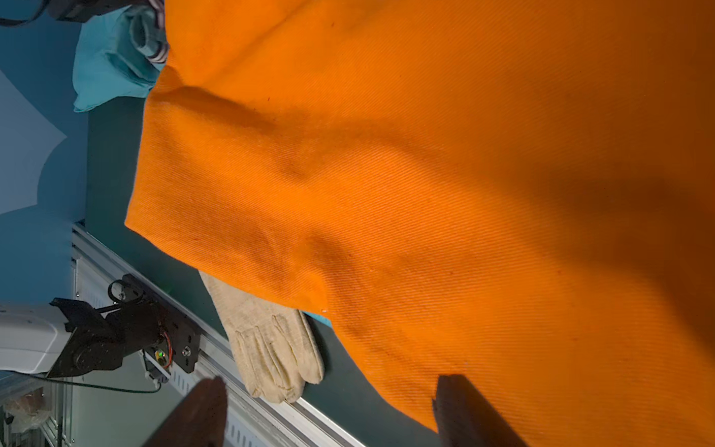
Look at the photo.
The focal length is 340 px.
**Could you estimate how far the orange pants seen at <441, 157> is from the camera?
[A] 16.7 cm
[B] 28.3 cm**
[A]

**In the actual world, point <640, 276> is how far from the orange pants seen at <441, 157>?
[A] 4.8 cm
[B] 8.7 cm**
[B]

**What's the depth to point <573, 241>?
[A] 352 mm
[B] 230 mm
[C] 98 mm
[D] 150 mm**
[D]

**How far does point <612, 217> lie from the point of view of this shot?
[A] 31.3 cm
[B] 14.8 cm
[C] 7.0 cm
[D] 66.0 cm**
[B]

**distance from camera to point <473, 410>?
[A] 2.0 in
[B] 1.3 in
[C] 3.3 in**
[C]

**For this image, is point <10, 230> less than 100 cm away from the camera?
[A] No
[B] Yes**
[B]

